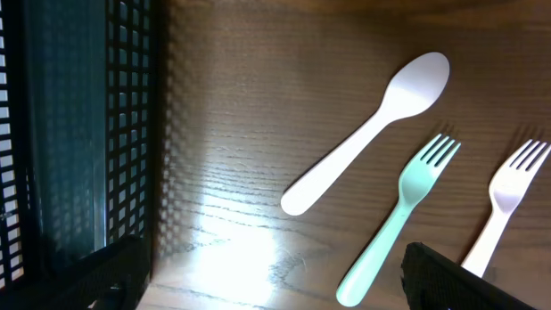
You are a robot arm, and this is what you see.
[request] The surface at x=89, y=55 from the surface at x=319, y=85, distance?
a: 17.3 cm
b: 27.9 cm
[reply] a: 17.3 cm
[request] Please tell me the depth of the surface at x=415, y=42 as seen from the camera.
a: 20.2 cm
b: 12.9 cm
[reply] a: 20.2 cm
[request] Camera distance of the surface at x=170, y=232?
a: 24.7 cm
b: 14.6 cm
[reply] a: 24.7 cm
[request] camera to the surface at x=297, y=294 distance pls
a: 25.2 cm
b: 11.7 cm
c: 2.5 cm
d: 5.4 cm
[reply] a: 25.2 cm
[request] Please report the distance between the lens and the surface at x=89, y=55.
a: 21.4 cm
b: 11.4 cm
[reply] a: 21.4 cm
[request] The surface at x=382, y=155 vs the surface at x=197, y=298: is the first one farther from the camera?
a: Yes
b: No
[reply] b: No
